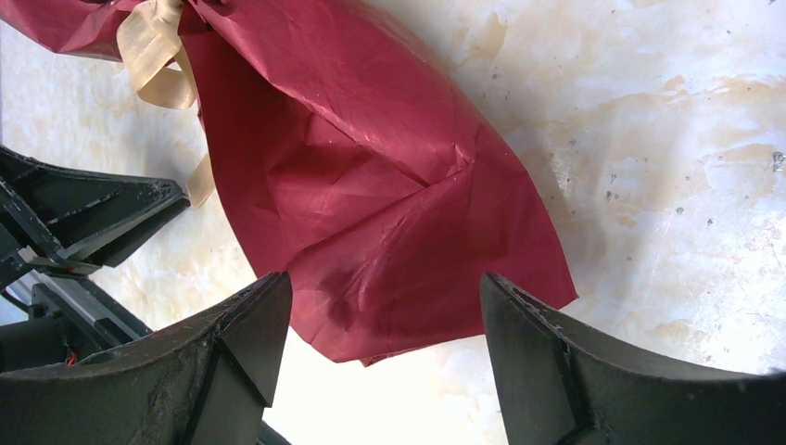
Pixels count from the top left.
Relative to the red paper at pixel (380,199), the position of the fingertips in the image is lower.
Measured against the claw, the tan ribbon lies left.
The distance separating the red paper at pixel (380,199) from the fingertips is 3.6 cm.
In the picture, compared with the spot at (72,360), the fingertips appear higher.
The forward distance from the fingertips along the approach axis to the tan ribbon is 13.1 cm.
